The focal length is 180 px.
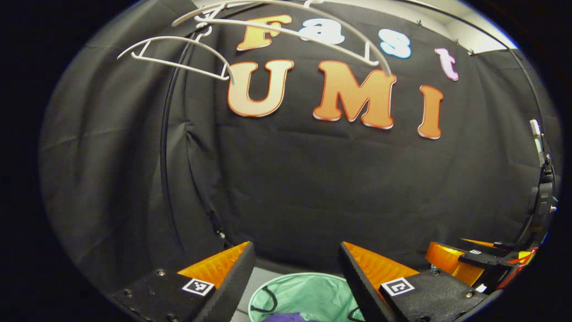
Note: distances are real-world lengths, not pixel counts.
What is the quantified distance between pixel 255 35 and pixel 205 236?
1204mm

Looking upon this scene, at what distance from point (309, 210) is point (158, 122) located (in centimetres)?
81.5

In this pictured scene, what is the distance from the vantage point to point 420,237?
62.1 centimetres

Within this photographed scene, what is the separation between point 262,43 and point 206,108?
459 mm

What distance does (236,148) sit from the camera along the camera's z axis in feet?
2.60

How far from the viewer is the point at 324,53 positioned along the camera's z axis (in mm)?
632

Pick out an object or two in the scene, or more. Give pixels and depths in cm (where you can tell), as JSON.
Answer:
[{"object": "mint-green round hamper", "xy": [310, 298], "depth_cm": 44.7}, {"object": "black cable", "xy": [164, 157]}]

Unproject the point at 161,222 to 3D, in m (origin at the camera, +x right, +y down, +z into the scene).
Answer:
(-0.556, 0.300, 0.583)

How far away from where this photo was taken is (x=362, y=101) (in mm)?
636

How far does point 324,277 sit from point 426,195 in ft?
2.00

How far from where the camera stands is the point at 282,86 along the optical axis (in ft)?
2.28

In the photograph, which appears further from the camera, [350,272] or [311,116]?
[311,116]

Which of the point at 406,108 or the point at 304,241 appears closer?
the point at 406,108

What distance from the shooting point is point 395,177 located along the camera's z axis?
650mm

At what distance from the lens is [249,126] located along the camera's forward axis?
763 millimetres

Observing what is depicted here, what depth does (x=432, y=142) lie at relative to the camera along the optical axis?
579 millimetres

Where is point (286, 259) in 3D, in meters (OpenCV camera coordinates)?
(-0.007, 0.605, 0.812)

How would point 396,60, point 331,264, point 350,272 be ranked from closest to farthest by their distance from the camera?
point 350,272
point 396,60
point 331,264
